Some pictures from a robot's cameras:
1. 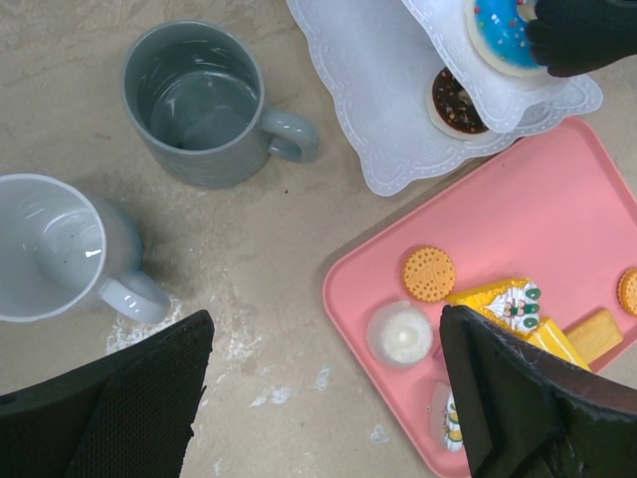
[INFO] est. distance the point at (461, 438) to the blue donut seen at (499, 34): 28.9 cm.
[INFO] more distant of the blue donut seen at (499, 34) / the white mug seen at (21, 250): The white mug.
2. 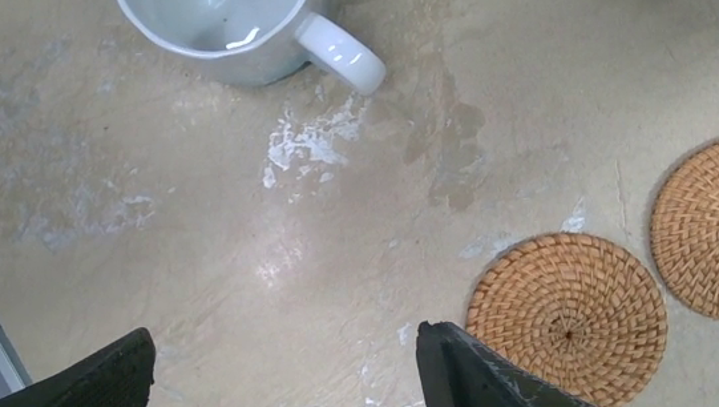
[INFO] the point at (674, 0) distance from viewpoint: 31.5 cm.
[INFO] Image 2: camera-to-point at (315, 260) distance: 32.3 cm.
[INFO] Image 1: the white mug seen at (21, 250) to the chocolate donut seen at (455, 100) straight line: 35.1 cm.
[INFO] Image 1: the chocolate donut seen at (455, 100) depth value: 35.4 cm.
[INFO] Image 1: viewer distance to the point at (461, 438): 32.6 cm.
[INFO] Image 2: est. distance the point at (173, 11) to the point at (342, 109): 10.0 cm.
